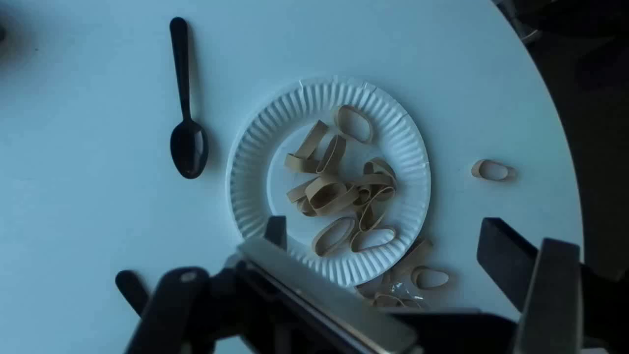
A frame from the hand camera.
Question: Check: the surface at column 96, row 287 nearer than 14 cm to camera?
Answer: No.

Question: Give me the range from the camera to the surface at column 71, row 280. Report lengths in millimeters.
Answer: 347 mm.

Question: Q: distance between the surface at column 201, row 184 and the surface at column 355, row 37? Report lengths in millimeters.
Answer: 225 mm.

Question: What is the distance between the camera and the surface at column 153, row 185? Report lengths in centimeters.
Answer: 36 cm.

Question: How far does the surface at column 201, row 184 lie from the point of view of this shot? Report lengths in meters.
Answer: 0.36 m.

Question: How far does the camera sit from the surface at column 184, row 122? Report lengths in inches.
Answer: 14 in.

